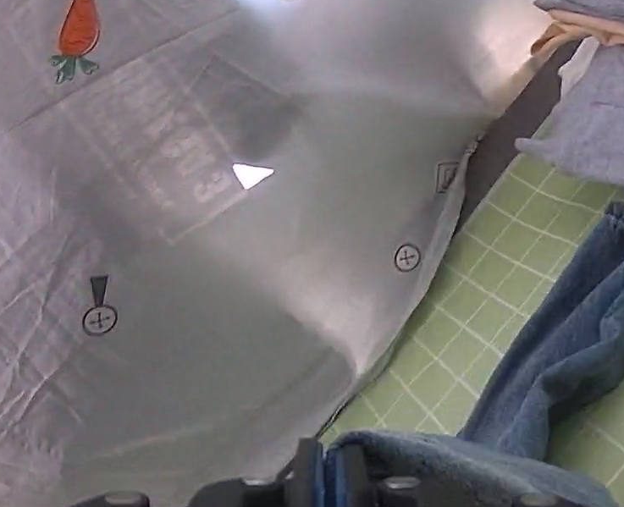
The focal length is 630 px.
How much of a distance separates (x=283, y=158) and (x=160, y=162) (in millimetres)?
101

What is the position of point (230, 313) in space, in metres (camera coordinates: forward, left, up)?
(0.534, 0.069, -0.051)

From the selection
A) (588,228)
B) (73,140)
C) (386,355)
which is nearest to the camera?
(73,140)

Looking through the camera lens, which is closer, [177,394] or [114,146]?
[114,146]

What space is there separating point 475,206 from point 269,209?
233mm

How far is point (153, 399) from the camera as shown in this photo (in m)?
0.52

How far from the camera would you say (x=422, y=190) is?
625 millimetres

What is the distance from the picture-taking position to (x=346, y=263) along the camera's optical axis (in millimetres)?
599

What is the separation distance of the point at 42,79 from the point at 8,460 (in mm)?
323

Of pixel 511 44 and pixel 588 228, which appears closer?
pixel 588 228

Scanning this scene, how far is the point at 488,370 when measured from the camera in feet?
1.63

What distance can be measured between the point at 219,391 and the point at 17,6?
36.8 cm

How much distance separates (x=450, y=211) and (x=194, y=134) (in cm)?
28.5

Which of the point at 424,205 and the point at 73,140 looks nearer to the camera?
the point at 73,140

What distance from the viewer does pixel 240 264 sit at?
0.52 metres

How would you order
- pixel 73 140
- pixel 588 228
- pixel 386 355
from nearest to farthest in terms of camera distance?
pixel 73 140 < pixel 588 228 < pixel 386 355

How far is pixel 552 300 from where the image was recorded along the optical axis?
44.4 centimetres

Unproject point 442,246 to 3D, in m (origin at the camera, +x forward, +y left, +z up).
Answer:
(0.616, -0.129, 0.007)

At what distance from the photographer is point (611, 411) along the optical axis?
0.38 meters

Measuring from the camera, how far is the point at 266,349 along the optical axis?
569mm

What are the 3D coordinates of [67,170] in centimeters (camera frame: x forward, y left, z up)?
(42.8, 17.6, 6.1)

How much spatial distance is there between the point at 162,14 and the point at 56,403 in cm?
32.0

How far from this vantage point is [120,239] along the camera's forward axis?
17.97 inches
